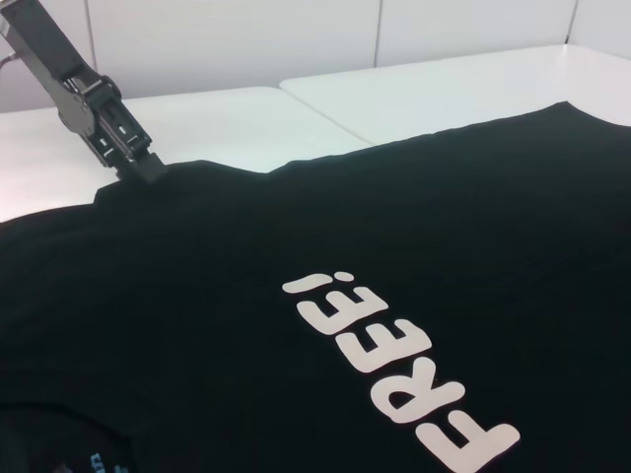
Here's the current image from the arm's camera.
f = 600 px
Along the camera's viewing axis, the surface at [152, 416] is 29.5 cm out.
From the lens, the surface at [98, 354] is about 33.1 cm away.
For the surface at [100, 91] versus the surface at [375, 149], the deeper object is the surface at [375, 149].
Going straight from the surface at [551, 92] to the surface at [134, 161] covers 59.2 cm.
Looking through the camera, the surface at [221, 16] is about 77.5 cm away.
The segment joining the surface at [98, 354] and the surface at [375, 149] has a length of 37.0 cm.
Measured from the camera, the surface at [551, 92] is 83.0 cm away.
The distance from the camera to the surface at [134, 161] is 50.2 cm.
